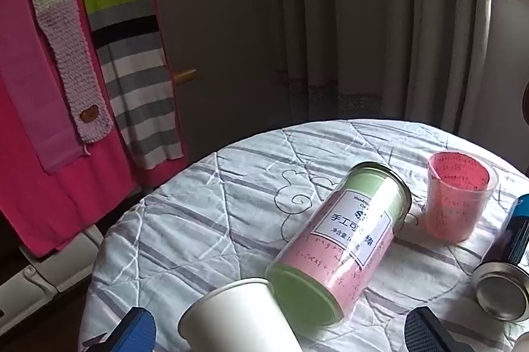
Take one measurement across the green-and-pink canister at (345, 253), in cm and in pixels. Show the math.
True size ≈ 6.0 cm
Endpoints: (307, 221), (371, 275)
Size in the image = √((371 - 307)² + (275 - 221)²) = 84 px
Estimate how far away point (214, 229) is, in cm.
31.2
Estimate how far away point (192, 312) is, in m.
0.179
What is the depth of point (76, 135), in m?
0.762
